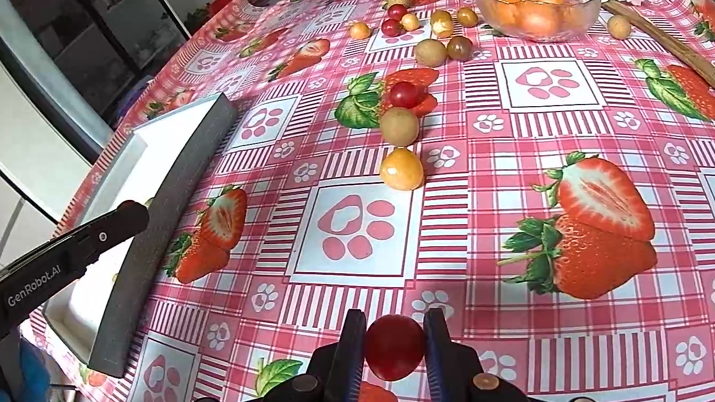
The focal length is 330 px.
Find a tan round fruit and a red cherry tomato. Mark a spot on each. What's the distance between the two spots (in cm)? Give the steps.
Tan round fruit: pixel (399, 125), depth ≈ 19.4 cm
Red cherry tomato: pixel (393, 339), depth ≈ 11.0 cm
Offset across the image ≈ 10.3 cm
Depth offset = 19.4 − 11.0 = 8.4 cm
Distance = √(offset across the image² + depth offset²) = √(10.3² + 8.4²) = 13.3 cm
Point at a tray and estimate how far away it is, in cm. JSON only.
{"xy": [168, 151], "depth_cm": 32.9}
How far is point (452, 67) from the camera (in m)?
0.244
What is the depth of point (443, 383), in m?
0.076
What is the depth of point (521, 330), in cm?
13.2
